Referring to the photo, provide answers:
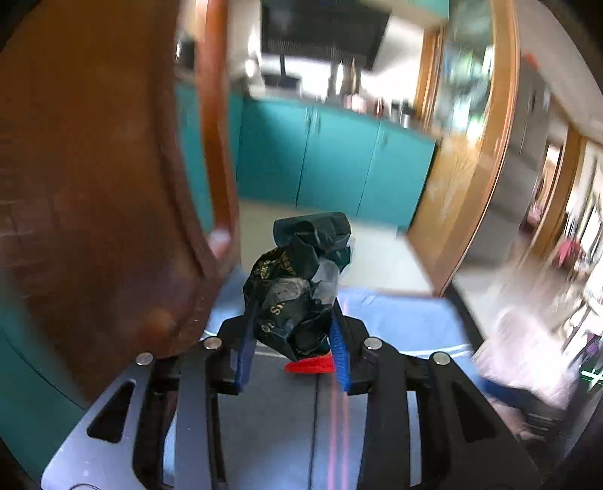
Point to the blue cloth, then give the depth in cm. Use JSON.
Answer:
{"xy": [396, 320], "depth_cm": 33.3}

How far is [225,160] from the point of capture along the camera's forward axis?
27.3cm

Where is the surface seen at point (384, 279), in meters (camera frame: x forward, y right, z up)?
(1.169, 0.500, -0.196)

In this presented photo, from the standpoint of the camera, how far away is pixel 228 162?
0.28 metres

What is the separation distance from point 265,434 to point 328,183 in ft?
4.67

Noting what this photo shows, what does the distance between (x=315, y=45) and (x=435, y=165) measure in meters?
1.24

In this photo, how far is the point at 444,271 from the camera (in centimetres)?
106.3

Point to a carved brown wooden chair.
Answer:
(94,189)

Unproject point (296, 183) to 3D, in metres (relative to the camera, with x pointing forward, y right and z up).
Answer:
(1.463, 0.028, 0.382)

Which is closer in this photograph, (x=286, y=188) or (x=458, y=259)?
(x=458, y=259)

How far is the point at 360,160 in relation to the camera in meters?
1.35

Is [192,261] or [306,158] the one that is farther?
[306,158]

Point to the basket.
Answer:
(528, 351)

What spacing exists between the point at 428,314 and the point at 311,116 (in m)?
1.26

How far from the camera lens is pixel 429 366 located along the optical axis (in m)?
0.06

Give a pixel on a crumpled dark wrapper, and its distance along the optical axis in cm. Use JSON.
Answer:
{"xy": [302, 264], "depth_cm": 10.6}

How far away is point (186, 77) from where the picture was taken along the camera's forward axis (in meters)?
0.52

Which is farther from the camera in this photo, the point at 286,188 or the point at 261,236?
the point at 286,188

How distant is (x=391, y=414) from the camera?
4.3 cm

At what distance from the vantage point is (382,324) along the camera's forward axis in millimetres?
327

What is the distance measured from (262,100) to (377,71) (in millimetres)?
1022

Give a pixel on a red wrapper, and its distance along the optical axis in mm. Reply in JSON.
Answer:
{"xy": [309, 366], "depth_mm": 234}
